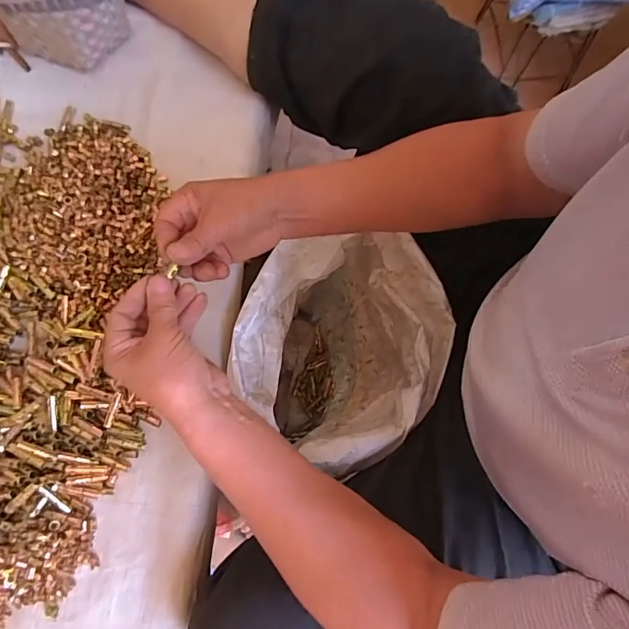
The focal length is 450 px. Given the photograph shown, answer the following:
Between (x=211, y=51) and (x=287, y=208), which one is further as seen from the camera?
(x=211, y=51)

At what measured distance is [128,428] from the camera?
1.481ft

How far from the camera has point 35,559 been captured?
1.368ft

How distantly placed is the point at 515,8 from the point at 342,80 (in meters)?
0.772

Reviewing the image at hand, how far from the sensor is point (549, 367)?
32.1 cm

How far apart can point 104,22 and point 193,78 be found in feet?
0.372

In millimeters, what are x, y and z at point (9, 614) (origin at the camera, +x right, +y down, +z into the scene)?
(-302, 298, 414)

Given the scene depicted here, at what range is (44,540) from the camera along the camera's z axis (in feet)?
1.381

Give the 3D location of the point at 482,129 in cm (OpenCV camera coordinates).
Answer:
(15.3, -16.9, 42.6)

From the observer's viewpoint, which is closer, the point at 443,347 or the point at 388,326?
the point at 443,347

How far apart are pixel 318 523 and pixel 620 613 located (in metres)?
0.178

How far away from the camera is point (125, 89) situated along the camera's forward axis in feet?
1.892

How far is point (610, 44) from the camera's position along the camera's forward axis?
3.955 ft

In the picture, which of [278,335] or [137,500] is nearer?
[137,500]

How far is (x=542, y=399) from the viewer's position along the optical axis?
1.052 ft

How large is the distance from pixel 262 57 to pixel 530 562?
0.585 m

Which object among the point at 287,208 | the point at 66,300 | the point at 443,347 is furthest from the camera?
the point at 443,347

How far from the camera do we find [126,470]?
448 mm

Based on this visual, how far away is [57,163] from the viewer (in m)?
0.525

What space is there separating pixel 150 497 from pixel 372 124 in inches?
18.21

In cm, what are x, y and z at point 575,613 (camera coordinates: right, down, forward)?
(13.3, 15.3, 22.7)

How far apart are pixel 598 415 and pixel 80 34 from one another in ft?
2.105

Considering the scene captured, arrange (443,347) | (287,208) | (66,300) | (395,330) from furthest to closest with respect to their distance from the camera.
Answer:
(395,330), (443,347), (66,300), (287,208)
